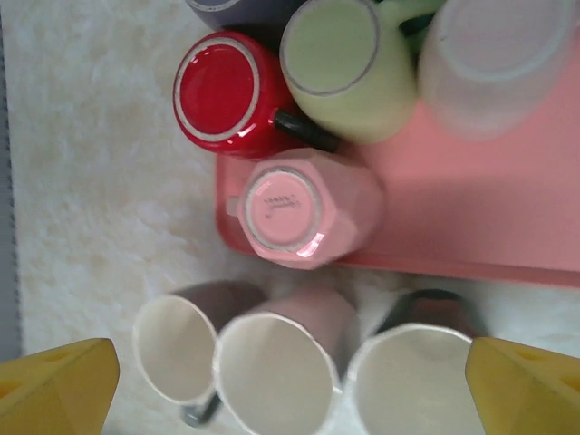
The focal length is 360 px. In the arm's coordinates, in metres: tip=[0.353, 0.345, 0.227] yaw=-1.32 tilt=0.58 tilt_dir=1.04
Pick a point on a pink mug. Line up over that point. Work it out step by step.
Pink mug: at (299, 213)
Where the gripper would land: (402, 252)
Gap right in the image ≈ -0.042 m
Gap up in the image ≈ 0.034 m
Image right, in the arm's axes = (cos(yaw), sin(yaw)) = (cos(-1.32), sin(-1.32)) = (0.248, -0.969)
Image up, in the arm's axes = (-sin(yaw), cos(yaw)) = (0.969, 0.248)
Move = gap right × image right + gap up × image up = -0.042 × (0.248, -0.969) + 0.034 × (0.969, 0.248) = (0.023, 0.049) m
New position = tip + move = (0.353, 0.345) + (0.023, 0.049) = (0.376, 0.394) m
Length of the move = √(0.023² + 0.049²) = 0.054 m
Lined up before the move (within 0.02 m)? 0.054 ≥ 0.02, so no
